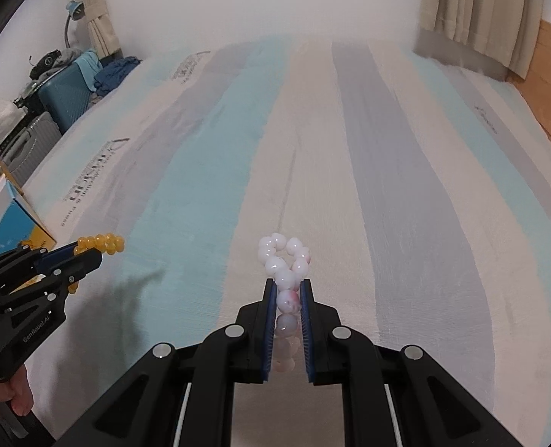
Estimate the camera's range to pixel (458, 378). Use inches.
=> Looks like 5.5 in.
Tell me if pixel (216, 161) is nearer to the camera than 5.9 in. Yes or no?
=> No
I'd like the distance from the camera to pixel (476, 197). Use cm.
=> 27.4 cm from the camera.
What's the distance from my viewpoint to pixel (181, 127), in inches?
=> It's roughly 17.3 in from the lens.
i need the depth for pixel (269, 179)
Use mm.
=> Around 319 mm.
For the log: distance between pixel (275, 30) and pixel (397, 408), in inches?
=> I'd say 44.7 in.
